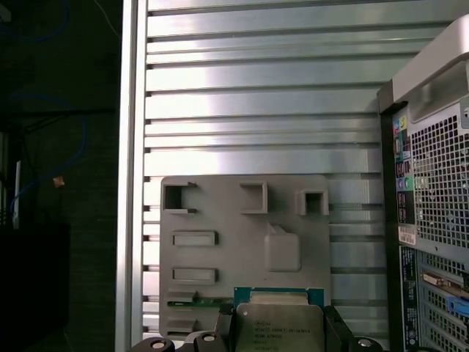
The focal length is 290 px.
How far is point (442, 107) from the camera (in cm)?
26.6
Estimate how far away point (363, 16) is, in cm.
38.5
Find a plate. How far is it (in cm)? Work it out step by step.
Pixel: (241, 250)
Endpoints: (160, 256), (330, 252)
Size in the image = sqrt((330 - 160)^2 + (256 - 252)^2) = 170 px
True size ≈ 21.8 cm
Distance from the camera = focal length * true size / size in the image = 290 * 21.8 / 170 = 37.2 cm
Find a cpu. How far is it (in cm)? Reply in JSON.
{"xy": [279, 334], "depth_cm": 12.5}
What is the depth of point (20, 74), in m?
1.33
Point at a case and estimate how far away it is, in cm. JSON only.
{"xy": [436, 191], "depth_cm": 27.0}
